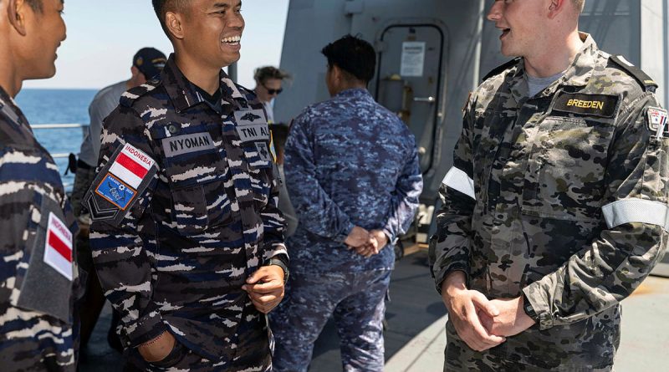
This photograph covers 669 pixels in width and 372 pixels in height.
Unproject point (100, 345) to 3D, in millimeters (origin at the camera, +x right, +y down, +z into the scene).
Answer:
(-1318, 900, 3576)

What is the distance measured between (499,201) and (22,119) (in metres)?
1.21

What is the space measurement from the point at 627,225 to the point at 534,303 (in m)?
0.29

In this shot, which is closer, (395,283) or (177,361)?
(177,361)

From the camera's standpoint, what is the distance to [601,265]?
153 centimetres

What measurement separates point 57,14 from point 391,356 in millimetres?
2764

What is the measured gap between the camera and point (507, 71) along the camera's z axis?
1.92m

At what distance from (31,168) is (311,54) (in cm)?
515

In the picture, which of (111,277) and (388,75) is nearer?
(111,277)

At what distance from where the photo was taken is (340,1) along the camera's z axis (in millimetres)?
5922

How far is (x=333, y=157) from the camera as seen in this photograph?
2609 mm

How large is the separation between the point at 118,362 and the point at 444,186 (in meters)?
2.26

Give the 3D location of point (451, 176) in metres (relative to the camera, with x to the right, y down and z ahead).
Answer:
(0.36, -0.03, 1.94)

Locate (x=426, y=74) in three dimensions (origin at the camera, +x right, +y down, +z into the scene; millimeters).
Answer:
(806, -979, 5582)

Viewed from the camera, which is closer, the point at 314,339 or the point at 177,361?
the point at 177,361

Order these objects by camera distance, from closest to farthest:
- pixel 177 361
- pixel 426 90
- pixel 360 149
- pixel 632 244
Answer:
pixel 632 244 → pixel 177 361 → pixel 360 149 → pixel 426 90

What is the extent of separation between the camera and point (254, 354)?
1944 millimetres

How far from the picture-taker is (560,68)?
68.2 inches

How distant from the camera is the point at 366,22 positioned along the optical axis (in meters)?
5.80

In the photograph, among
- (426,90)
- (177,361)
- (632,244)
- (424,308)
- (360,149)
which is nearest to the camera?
(632,244)

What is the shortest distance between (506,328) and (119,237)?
105 cm

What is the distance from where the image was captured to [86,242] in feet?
10.5

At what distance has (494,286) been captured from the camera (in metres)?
1.78
